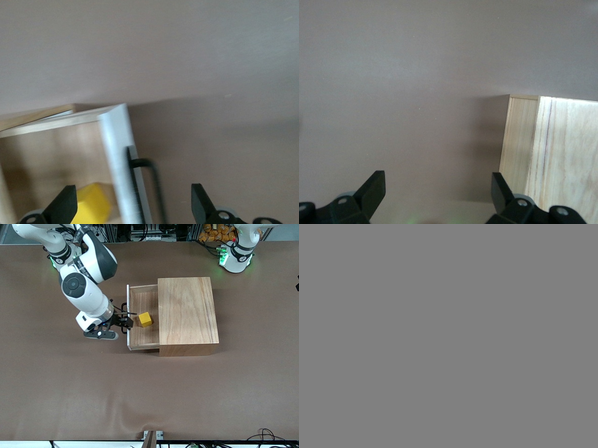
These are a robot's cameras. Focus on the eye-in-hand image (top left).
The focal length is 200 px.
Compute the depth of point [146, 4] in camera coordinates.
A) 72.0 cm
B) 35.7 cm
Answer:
B
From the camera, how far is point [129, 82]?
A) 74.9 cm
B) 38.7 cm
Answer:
B
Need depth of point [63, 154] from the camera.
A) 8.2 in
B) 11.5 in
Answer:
B
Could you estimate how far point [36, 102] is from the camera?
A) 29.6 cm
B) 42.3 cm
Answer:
B
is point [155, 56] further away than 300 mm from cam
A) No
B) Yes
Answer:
B
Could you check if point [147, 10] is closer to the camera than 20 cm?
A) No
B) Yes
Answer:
A
